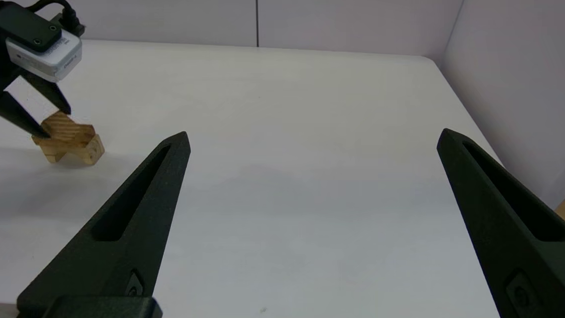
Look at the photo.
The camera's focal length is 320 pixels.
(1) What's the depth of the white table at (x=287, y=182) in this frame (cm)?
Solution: 37.2
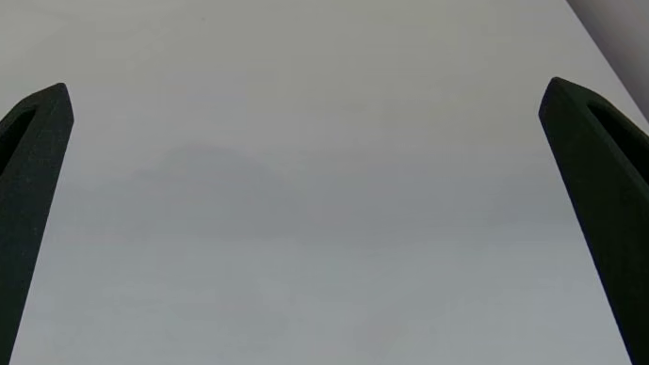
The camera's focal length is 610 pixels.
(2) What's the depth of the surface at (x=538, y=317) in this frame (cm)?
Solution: 32.3
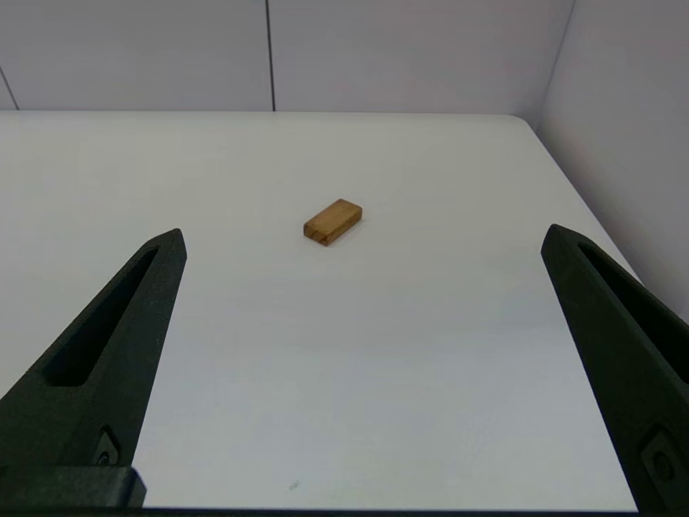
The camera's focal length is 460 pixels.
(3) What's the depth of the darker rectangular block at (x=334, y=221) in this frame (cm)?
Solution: 43.8
